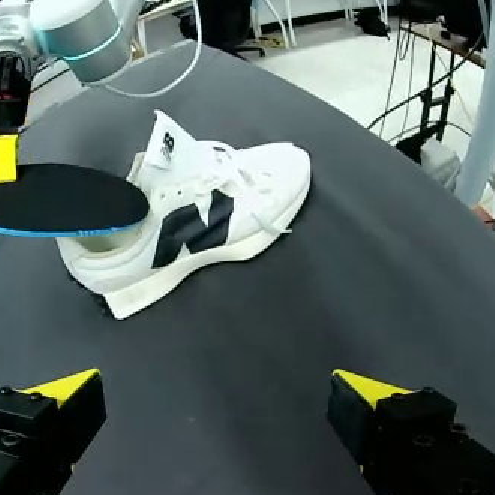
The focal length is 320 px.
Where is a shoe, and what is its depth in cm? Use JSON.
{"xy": [225, 200], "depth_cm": 30.5}
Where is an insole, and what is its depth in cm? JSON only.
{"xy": [56, 200], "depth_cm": 21.4}
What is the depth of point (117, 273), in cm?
29.0
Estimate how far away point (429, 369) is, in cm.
21.9
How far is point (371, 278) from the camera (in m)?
0.285
